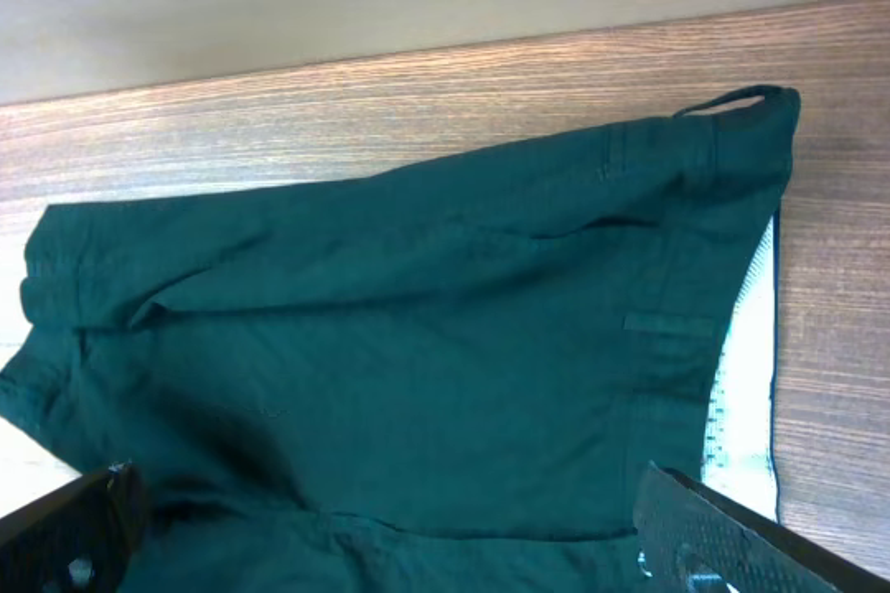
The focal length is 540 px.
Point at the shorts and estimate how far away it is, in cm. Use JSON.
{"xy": [396, 345], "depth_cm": 34.7}
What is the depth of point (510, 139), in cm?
35.7
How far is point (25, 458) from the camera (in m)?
0.424
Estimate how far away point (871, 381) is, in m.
0.268
